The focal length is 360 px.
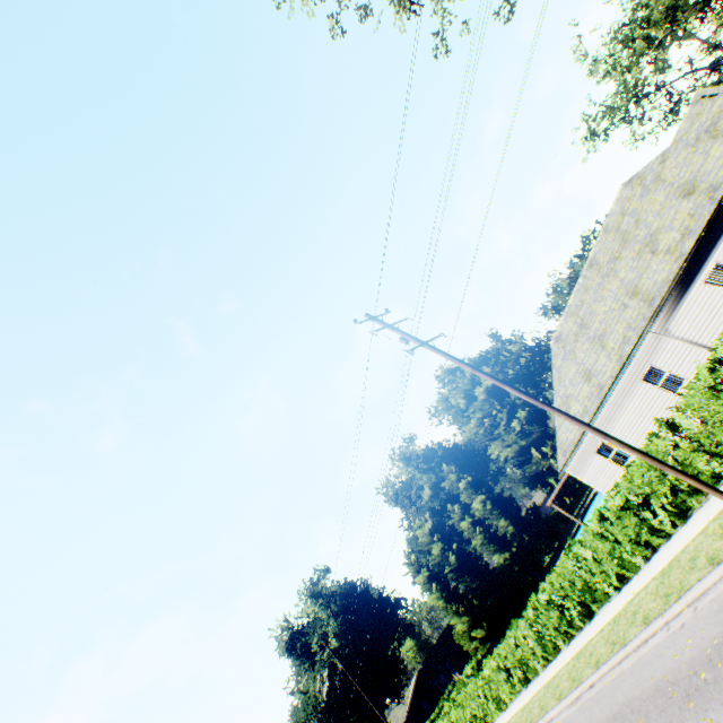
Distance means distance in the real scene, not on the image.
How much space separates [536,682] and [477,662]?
25.4m

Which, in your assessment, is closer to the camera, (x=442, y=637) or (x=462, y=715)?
(x=462, y=715)

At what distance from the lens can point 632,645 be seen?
9.00 m

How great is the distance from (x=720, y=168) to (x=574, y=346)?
10.5m

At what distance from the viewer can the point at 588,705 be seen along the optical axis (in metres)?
9.67

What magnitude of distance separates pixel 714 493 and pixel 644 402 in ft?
35.4

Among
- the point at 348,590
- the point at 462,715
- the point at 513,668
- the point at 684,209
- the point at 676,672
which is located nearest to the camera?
the point at 676,672

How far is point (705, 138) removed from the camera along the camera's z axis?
14.9m

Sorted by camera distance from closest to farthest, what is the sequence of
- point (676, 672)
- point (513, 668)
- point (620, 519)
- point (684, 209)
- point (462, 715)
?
1. point (676, 672)
2. point (620, 519)
3. point (684, 209)
4. point (513, 668)
5. point (462, 715)

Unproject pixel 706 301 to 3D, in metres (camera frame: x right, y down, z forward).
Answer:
(14.57, -2.55, 15.27)

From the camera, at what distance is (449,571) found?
1576 inches

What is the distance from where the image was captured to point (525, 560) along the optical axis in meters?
41.6

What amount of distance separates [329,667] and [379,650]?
900 cm

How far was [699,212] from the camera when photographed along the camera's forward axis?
1469cm

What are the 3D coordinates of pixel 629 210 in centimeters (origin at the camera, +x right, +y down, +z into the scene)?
(1402, -788, 1889)

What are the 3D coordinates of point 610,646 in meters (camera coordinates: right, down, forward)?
(6.98, 7.99, 10.12)

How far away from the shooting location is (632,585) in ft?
37.1

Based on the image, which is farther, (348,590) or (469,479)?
(348,590)

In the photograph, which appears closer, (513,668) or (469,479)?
(513,668)

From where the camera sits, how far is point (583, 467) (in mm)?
21141

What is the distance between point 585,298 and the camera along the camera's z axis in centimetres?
2170

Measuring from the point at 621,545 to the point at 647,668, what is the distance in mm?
4363

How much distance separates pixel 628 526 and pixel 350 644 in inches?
1687
